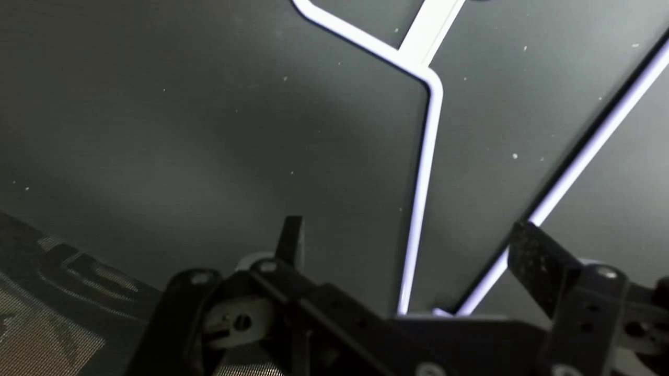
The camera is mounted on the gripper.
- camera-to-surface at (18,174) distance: 279 millimetres.
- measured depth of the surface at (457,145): 227 millimetres.
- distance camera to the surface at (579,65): 204 millimetres.
